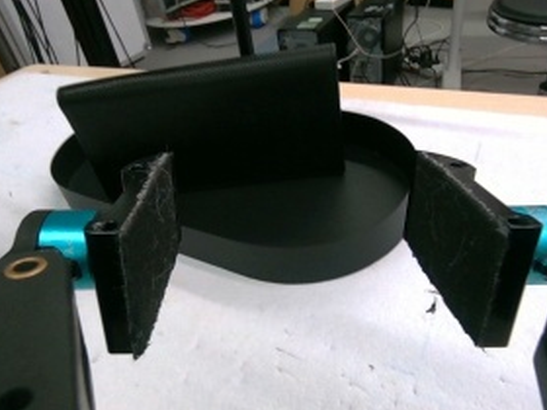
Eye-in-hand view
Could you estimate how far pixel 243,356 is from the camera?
21.1 centimetres

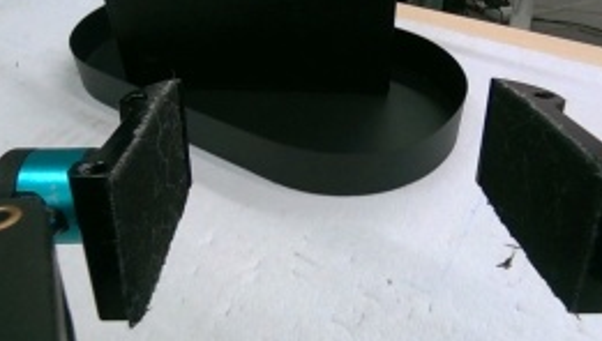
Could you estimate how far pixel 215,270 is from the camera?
23.6 centimetres

